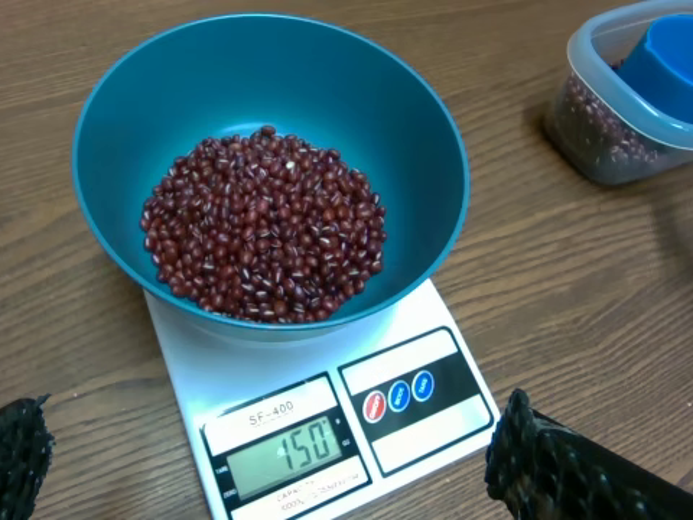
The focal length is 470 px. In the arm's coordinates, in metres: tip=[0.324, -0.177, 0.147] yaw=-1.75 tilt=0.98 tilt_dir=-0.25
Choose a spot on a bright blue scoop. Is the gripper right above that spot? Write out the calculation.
Bright blue scoop: pixel (657, 70)
Going straight down, the gripper lands at: (246, 483)
Gap right in the picture ≈ 0.253 m
Gap up in the picture ≈ 0.240 m
Picture right, in the arm's axes = (cos(yaw), sin(yaw)) = (cos(-1.75), sin(-1.75)) = (-0.178, -0.984)
Picture up, in the arm's axes = (-sin(yaw), cos(yaw)) = (0.984, -0.178)
Move = gap right · picture right + gap up · picture up = 0.253 · (-0.178, -0.984) + 0.240 · (0.984, -0.178) = (0.191, -0.292) m
Goal = tip + move = (0.324, -0.177) + (0.191, -0.292) = (0.515, -0.469) m
Distance to move = √(0.191² + (-0.292)²) = 0.349 m
Lined up (within 0.02 m)? 0.349 ≥ 0.02, so no
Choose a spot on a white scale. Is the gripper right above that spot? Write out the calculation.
White scale: pixel (329, 416)
Going straight down, the gripper lands at: (246, 483)
Gap right in the picture ≈ 0.039 m
Gap up in the picture ≈ 0.030 m
Picture right, in the arm's axes = (cos(yaw), sin(yaw)) = (cos(-1.75), sin(-1.75)) = (-0.178, -0.984)
Picture up, in the arm's axes = (-sin(yaw), cos(yaw)) = (0.984, -0.178)
Move = gap right · picture right + gap up · picture up = 0.039 · (-0.178, -0.984) + 0.030 · (0.984, -0.178) = (0.023, -0.044) m
Goal = tip + move = (0.324, -0.177) + (0.023, -0.044) = (0.347, -0.221) m
Distance to move = √(0.023² + (-0.044)²) = 0.050 m
Lined up (within 0.02 m)? 0.050 ≥ 0.02, so no
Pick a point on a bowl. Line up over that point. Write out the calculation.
Bowl: pixel (234, 72)
Going straight down, the gripper lands at: (246, 483)
Gap right in the picture ≈ -0.017 m
Gap up in the picture ≈ 0.195 m
Picture right, in the arm's axes = (cos(yaw), sin(yaw)) = (cos(-1.75), sin(-1.75)) = (-0.178, -0.984)
Picture up, in the arm's axes = (-sin(yaw), cos(yaw)) = (0.984, -0.178)
Move = gap right · picture right + gap up · picture up = -0.017 · (-0.178, -0.984) + 0.195 · (0.984, -0.178) = (0.195, -0.018) m
Goal = tip + move = (0.324, -0.177) + (0.195, -0.018) = (0.519, -0.195) m
Distance to move = √(0.195² + (-0.018)²) = 0.196 m
Lined up before moving (within 0.02 m)? 0.196 ≥ 0.02, so no
